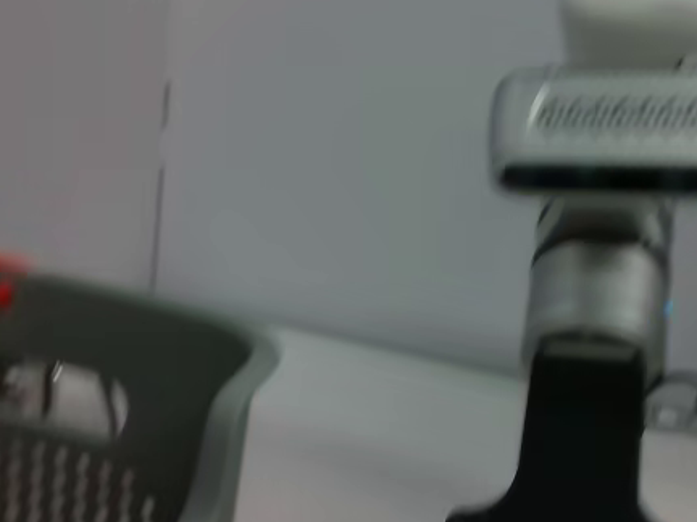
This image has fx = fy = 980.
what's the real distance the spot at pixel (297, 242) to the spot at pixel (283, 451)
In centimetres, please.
Looks like 27.1 cm.
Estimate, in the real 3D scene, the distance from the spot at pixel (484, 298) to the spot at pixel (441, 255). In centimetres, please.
They're about 5.4 cm apart.
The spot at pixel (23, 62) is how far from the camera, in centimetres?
It's 67.1 cm away.
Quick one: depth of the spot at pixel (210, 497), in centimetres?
Estimated at 28.7 cm.
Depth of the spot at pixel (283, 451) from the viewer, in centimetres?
Roughly 67.4 cm from the viewpoint.
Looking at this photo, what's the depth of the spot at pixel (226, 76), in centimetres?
88.4 cm.
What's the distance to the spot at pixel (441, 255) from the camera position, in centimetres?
About 86.4 cm.
